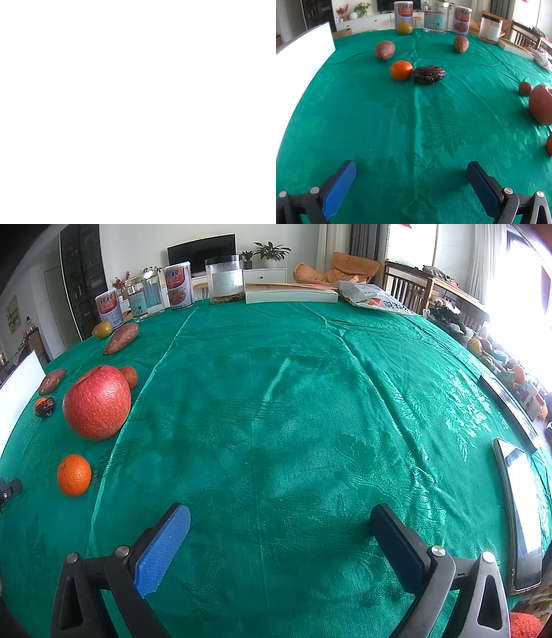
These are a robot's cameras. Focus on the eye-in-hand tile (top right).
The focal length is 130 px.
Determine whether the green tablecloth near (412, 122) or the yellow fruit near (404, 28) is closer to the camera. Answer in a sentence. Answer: In this photo, of the green tablecloth near (412, 122) and the yellow fruit near (404, 28), the one closer to the camera is the green tablecloth.
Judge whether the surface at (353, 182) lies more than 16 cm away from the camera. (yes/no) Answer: no
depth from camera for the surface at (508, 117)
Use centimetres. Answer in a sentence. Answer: Relative to the camera, the surface at (508, 117) sits at a depth of 13.8 cm.
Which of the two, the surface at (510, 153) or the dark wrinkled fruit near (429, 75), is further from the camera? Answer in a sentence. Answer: Comparing the surface at (510, 153) with the dark wrinkled fruit near (429, 75), the object at greater depth is the dark wrinkled fruit near (429, 75).
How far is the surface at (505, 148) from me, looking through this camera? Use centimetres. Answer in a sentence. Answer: The depth of the surface at (505, 148) is 11.0 cm.
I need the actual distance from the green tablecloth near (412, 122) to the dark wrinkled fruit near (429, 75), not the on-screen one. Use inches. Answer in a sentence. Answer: The direct distance between the green tablecloth near (412, 122) and the dark wrinkled fruit near (429, 75) works out to 2.5 in.
